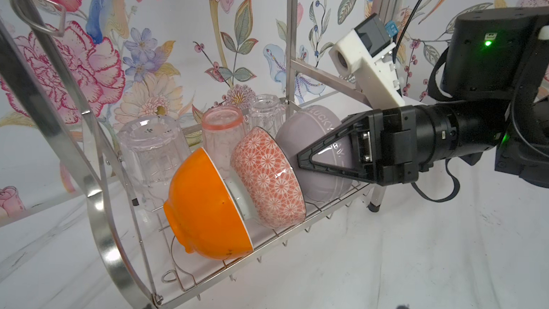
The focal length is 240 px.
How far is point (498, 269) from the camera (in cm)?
30.4
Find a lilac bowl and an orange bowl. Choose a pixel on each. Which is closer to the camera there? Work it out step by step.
Lilac bowl: at (306, 125), depth ≈ 27.2 cm
Orange bowl: at (206, 206), depth ≈ 21.8 cm
Depths: 21.8 < 27.2
Closer: orange bowl
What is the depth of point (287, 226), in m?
0.267
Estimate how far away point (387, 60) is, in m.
0.232
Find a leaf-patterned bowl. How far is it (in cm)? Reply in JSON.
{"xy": [266, 176], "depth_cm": 24.3}
